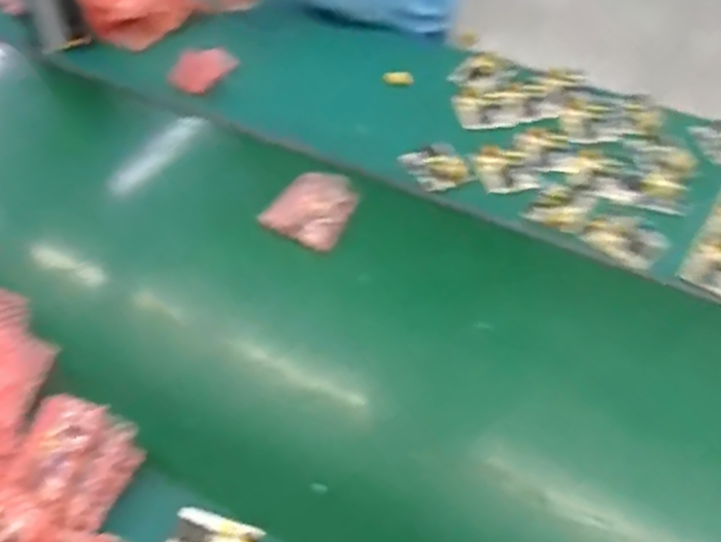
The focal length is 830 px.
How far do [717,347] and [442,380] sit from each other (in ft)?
1.02

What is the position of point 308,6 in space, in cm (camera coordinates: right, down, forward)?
(-8.9, -45.3, 138.2)

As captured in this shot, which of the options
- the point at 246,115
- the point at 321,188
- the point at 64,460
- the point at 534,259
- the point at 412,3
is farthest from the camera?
the point at 412,3

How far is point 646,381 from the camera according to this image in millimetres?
989

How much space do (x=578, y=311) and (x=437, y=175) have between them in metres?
0.28

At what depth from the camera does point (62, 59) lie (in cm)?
132.0

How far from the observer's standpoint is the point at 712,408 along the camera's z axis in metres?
0.97

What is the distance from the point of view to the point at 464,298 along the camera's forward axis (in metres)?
1.01

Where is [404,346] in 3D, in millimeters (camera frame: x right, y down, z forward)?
(53, 92, 1037)

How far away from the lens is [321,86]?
4.203 feet

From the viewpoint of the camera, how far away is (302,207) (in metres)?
1.09

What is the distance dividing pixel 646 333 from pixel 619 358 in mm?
42

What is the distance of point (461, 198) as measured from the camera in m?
1.11

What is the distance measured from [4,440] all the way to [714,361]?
0.77m

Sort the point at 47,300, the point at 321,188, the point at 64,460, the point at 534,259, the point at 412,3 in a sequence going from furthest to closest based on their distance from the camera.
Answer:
the point at 47,300
the point at 412,3
the point at 321,188
the point at 534,259
the point at 64,460

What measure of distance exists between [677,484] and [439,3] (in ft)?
2.74

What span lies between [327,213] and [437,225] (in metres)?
0.16

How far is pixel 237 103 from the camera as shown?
1.26 metres

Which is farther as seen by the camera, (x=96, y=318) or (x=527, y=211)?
(x=96, y=318)

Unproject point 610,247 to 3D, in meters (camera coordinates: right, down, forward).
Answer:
(0.315, -0.031, 1.067)

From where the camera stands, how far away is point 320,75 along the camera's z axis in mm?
1292

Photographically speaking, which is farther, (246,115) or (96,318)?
(96,318)
